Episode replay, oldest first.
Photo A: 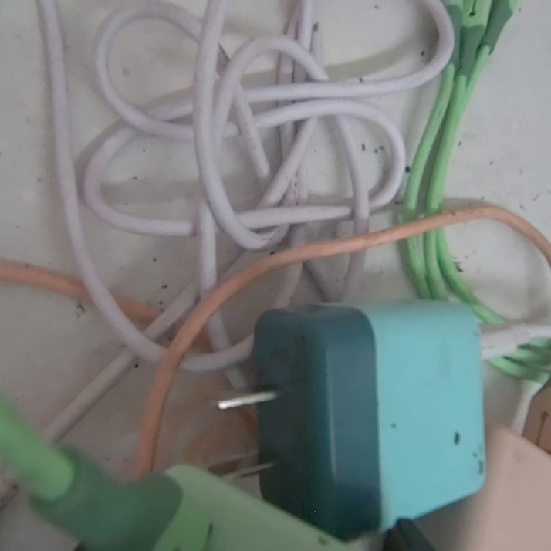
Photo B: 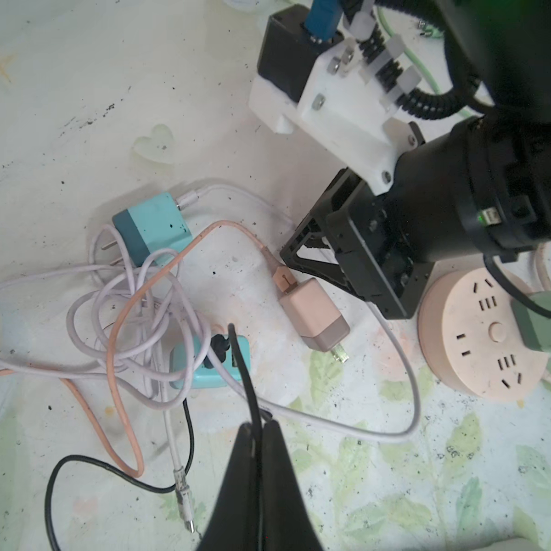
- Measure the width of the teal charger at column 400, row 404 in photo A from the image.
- 4.8cm
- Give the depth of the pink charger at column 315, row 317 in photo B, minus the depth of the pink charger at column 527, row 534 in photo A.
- 10.1cm
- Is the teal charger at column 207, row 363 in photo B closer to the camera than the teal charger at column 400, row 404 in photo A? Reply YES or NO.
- NO
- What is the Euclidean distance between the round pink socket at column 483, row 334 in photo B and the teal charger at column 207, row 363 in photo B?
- 22.0cm
